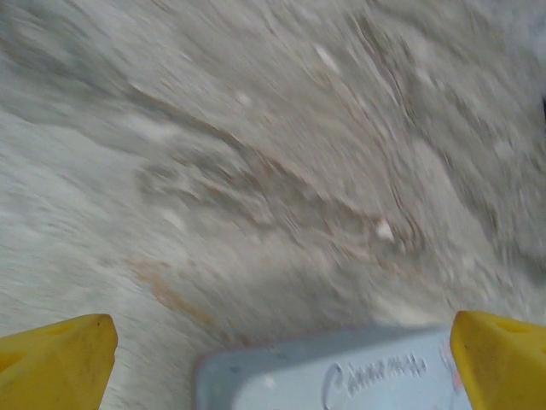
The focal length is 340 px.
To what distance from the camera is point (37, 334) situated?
7.7 centimetres

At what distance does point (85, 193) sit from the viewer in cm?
20.4

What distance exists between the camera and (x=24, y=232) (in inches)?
7.29

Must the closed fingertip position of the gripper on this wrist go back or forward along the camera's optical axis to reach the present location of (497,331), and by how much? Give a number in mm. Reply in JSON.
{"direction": "back", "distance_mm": 18}

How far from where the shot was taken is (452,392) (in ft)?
0.712

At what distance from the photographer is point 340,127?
0.324 meters

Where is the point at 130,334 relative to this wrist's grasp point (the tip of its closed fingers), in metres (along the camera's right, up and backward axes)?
(-0.089, -0.043, -0.107)

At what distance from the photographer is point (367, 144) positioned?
0.338 m

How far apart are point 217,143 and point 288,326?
0.149m

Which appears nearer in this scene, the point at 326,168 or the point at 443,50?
the point at 326,168

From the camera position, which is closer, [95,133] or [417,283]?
[95,133]

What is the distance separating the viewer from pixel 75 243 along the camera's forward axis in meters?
0.196

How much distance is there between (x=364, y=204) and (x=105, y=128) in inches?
8.88

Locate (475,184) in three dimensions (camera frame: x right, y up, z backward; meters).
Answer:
(0.251, 0.026, -0.421)

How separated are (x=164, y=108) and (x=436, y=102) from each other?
0.338 m

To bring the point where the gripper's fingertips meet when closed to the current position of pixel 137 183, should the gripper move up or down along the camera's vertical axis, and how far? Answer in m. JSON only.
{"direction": "up", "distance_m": 0.050}

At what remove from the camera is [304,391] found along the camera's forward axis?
166 millimetres

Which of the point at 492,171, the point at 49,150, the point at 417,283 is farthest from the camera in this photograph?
the point at 492,171

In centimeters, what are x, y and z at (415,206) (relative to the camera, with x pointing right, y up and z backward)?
(14.6, -0.1, -35.5)

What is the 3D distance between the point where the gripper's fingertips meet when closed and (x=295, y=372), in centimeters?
8.8

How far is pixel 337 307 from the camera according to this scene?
278mm

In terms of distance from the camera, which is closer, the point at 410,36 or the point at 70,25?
the point at 70,25

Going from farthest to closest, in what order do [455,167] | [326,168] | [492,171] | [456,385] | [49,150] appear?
1. [492,171]
2. [455,167]
3. [326,168]
4. [456,385]
5. [49,150]

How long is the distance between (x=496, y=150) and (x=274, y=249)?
38.9cm

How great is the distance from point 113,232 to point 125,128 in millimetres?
71

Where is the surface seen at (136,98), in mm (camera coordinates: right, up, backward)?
(-98, 74, -232)

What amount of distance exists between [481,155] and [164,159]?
41.2cm
